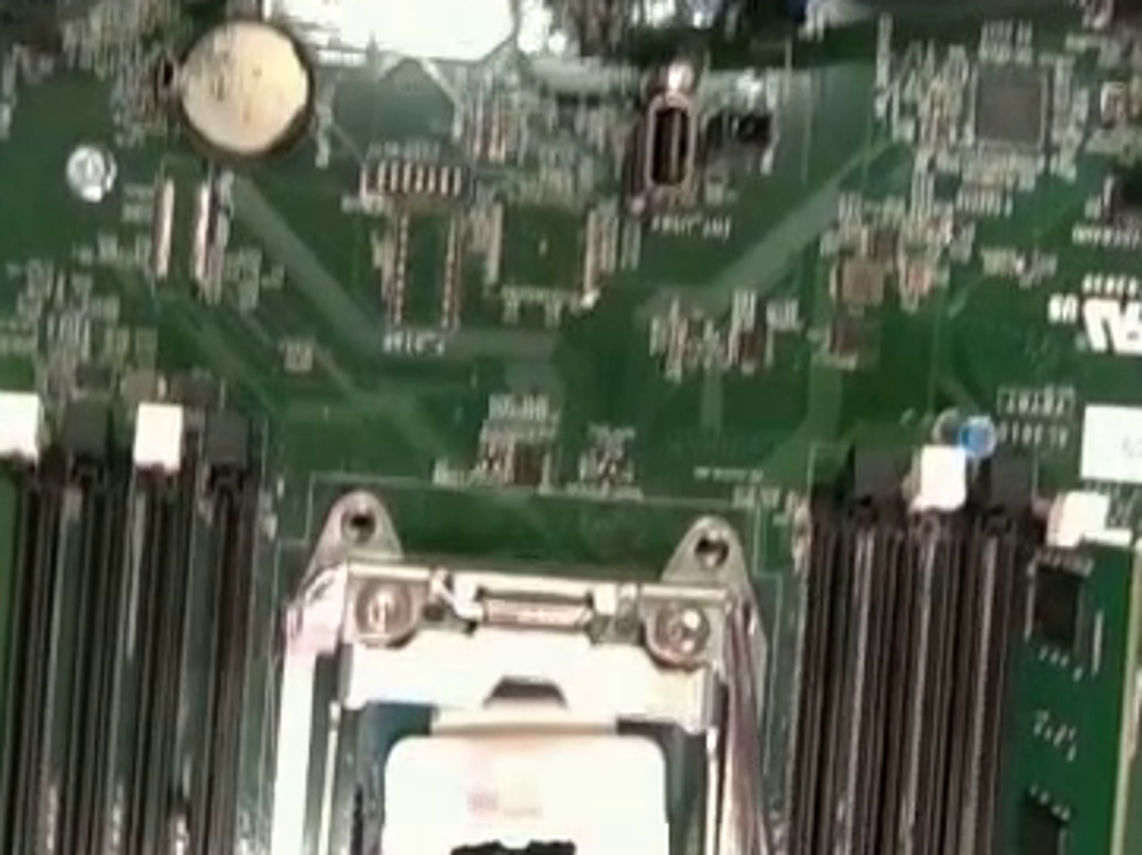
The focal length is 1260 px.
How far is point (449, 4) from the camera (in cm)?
19.8
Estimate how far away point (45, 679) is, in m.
0.19
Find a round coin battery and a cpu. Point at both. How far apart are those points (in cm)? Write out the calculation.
Round coin battery: at (244, 86), depth ≈ 19.1 cm
Cpu: at (525, 790), depth ≈ 18.8 cm
Difference across the image ≈ 11.5 cm
Depth difference = 19.1 − 18.8 = 0.3 cm
Distance = √(difference across the image² + depth difference²) = √(11.5² + 0.3²) = 11.5 cm
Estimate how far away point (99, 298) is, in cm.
19.6
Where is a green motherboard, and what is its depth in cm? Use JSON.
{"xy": [506, 320], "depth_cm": 19.8}
